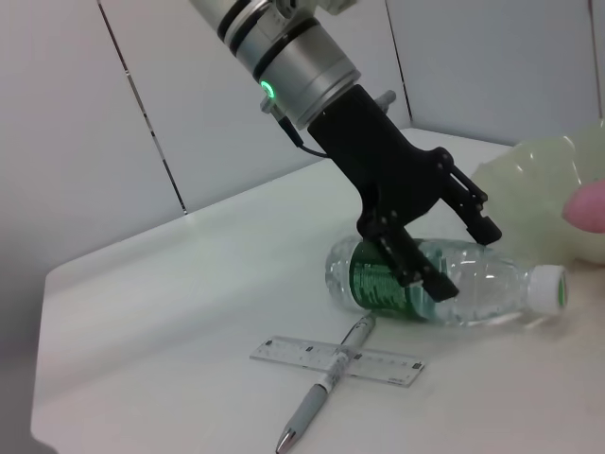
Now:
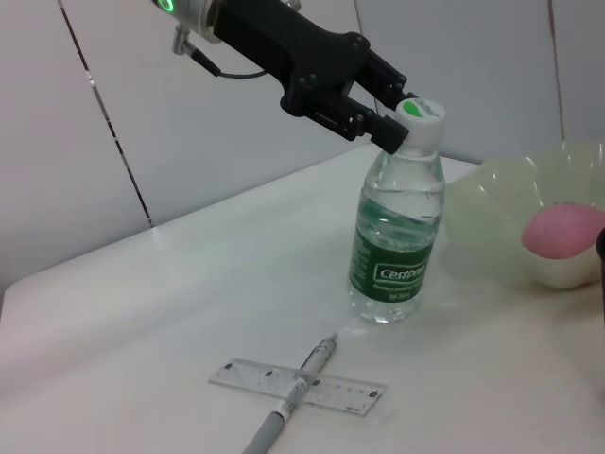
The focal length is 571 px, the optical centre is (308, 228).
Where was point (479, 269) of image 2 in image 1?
[518, 247]
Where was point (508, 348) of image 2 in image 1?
[551, 322]
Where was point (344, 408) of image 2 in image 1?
[388, 379]
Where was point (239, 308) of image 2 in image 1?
[276, 289]
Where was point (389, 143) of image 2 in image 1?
moved
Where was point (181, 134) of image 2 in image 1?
[213, 123]
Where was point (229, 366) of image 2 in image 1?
[269, 343]
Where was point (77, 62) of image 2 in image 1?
[113, 52]
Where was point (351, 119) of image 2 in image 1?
moved
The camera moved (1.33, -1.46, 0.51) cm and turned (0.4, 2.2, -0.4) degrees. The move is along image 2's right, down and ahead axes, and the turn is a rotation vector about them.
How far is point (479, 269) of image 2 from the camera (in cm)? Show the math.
In image 1: (518, 247)
Lens distortion: small
Without the rotation = (518, 247) rotated by (-0.4, -2.2, 0.4) degrees = (493, 252)
Parallax in y = 252 - 269 = -17 px
Pixels from centre = 252 - 228 = 24 px
Depth = (focal length * move down - pixels from centre * move ahead) / parallax = (571 * (-1.46) - 24 * 0.51) / (-17) = (-833.66 - 12.24) / (-17) = -845.9 / (-17) = 49.8 cm
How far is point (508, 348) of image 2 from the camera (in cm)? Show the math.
In image 1: (551, 322)
Lens distortion: small
Without the rotation = (551, 322) rotated by (-0.4, -2.2, 0.4) degrees = (525, 326)
Parallax in y = 326 - 348 = -22 px
Pixels from centre = 326 - 228 = 98 px
Depth = (focal length * move down - pixels from centre * move ahead) / parallax = (571 * (-1.46) - 98 * 0.51) / (-22) = (-833.66 - 49.98) / (-22) = -883.64 / (-22) = 40.2 cm
